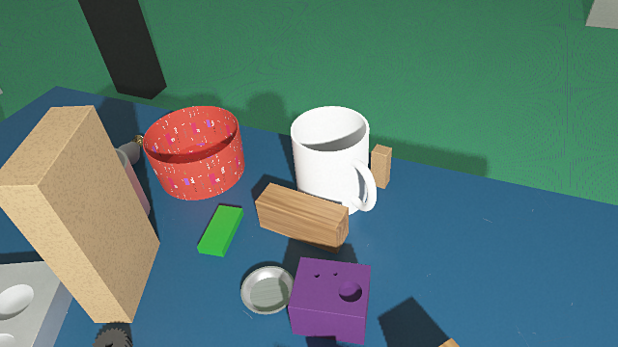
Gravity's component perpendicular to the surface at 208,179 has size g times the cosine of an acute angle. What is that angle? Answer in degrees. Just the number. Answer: 87
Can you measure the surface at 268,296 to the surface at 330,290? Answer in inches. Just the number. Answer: 3.3
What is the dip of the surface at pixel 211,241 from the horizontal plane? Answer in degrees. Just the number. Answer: 0
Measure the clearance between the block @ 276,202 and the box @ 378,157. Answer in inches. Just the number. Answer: 3.3
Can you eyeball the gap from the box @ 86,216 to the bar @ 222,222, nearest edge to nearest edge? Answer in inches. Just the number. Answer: 2.0
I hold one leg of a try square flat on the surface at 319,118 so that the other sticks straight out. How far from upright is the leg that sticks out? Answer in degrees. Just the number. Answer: 90
